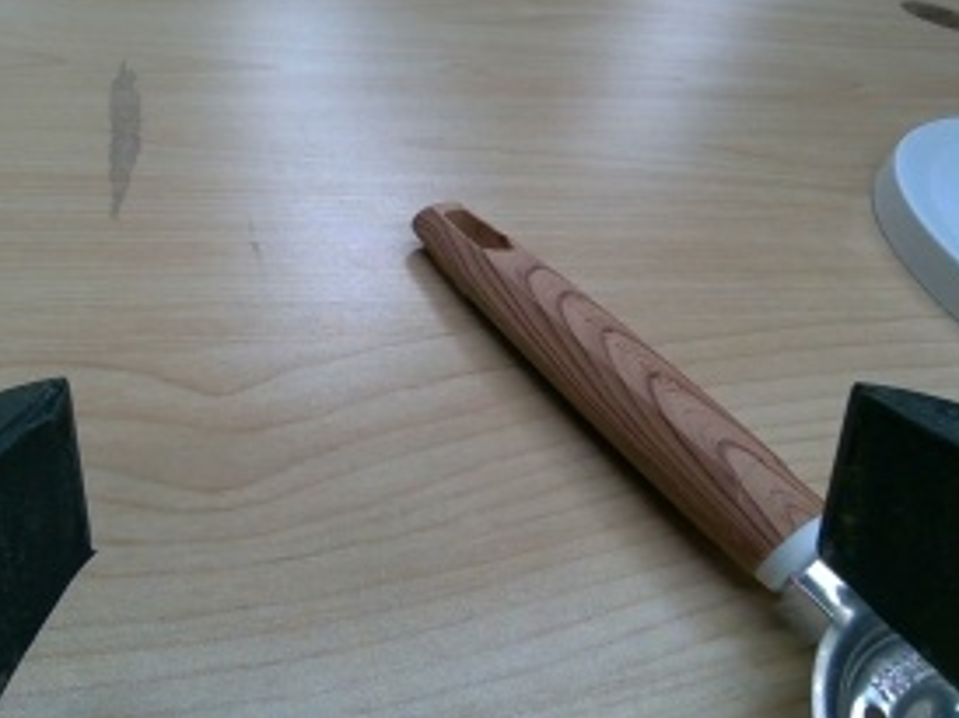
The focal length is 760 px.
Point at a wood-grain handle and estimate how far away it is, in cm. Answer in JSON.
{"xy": [712, 467], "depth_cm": 14.1}
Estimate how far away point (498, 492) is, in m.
0.153
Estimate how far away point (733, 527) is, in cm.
13.7
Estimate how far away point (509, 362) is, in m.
0.180
